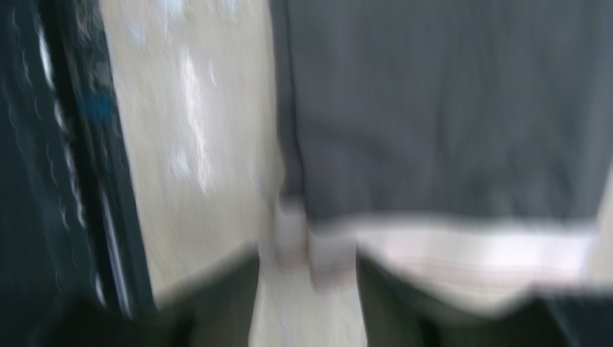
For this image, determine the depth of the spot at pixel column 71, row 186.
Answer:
14.4 cm
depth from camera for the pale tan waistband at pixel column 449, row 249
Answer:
15.7 cm
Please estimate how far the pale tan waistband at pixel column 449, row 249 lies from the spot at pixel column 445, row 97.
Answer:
7.5 cm
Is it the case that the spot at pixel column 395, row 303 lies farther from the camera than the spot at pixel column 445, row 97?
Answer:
no
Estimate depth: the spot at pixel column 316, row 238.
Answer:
14.8 cm
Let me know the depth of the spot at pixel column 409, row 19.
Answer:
13.3 cm
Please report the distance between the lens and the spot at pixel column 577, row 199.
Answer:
14.3 cm
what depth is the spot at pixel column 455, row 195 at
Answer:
15.1 cm
